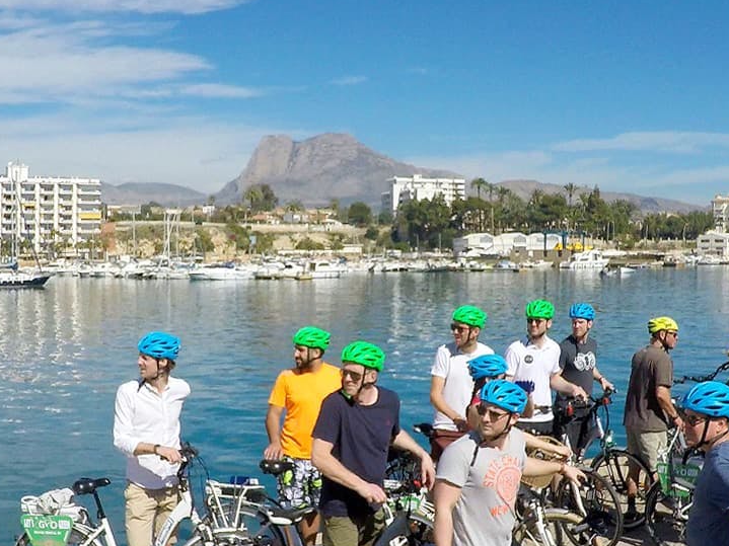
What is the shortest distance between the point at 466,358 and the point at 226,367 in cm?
3180

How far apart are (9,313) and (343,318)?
2553 cm

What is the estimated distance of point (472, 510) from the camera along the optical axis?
17.2 ft

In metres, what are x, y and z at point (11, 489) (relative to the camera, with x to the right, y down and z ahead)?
(-6.11, 3.77, 17.04)

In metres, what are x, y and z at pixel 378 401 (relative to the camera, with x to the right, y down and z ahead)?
(0.08, 0.79, 6.24)

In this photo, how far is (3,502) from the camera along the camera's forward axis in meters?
16.1

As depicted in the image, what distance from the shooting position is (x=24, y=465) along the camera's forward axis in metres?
19.3

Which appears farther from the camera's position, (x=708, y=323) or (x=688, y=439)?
(x=708, y=323)

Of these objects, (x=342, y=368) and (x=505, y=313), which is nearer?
(x=342, y=368)

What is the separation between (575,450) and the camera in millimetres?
10087

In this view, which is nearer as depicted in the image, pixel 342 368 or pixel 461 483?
pixel 461 483

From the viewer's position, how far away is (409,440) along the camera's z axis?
283 inches

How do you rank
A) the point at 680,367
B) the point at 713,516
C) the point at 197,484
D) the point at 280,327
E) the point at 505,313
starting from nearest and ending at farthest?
the point at 713,516
the point at 197,484
the point at 680,367
the point at 280,327
the point at 505,313

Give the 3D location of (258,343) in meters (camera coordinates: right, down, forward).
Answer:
(-5.28, 3.51, 49.67)

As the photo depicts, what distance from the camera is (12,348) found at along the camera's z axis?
46709 millimetres

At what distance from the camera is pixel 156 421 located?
643 centimetres

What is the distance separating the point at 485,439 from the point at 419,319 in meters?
61.4

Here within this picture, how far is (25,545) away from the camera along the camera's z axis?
24.0 feet

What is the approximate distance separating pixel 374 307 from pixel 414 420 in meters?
54.4

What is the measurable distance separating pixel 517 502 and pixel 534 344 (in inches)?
106

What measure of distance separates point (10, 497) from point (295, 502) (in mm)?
10981

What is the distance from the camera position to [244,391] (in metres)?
31.8

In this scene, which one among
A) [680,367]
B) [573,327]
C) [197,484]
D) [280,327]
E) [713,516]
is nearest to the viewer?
[713,516]
